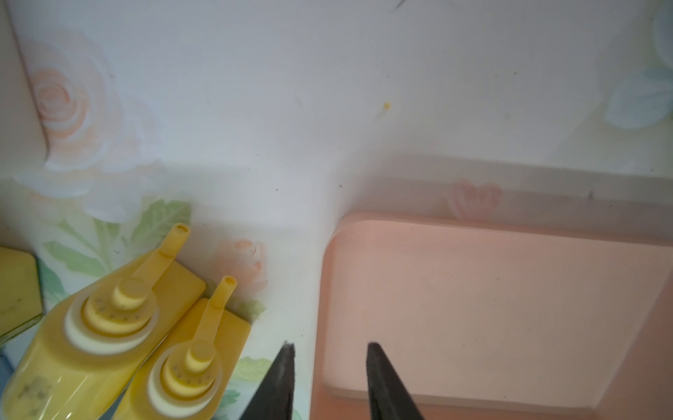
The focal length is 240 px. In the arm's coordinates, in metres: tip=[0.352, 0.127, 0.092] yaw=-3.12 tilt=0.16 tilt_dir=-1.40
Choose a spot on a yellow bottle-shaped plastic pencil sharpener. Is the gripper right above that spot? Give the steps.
Yellow bottle-shaped plastic pencil sharpener: pixel (101, 331)
Spot straight below the gripper: (334, 256)
Error right in the picture: about -0.106 m
Error up in the picture: about -0.003 m
Picture right, in the arm's axes = (cos(yaw), sin(yaw)) = (cos(-3.12), sin(-3.12)) = (-1.000, -0.022)
Picture up, in the arm's axes = (-sin(yaw), cos(yaw)) = (0.022, -1.000)
Move = error right * picture right + error up * picture up = -0.106 * (-1.000, -0.022) + (-0.003) * (0.022, -1.000) = (0.106, 0.005) m
Goal = tip + move = (0.352, 0.127) + (0.106, 0.005) = (0.458, 0.132) m
Length of the move = sqrt(0.106^2 + 0.005^2) = 0.106 m
Lined up (within 0.02 m)? 0.106 >= 0.02, so no
